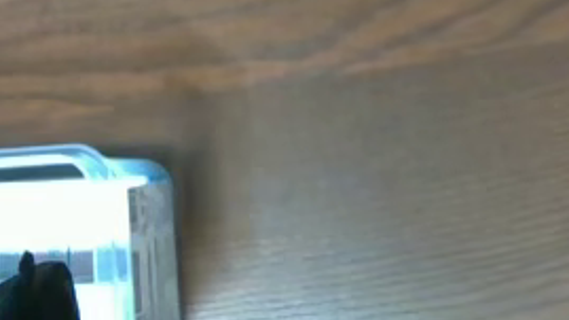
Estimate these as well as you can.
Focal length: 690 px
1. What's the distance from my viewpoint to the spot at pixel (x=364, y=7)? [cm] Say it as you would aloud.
Forty centimetres
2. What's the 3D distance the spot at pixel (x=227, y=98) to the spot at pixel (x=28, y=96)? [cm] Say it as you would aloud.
Thirteen centimetres
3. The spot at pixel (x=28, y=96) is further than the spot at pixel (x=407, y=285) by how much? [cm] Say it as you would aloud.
Six centimetres
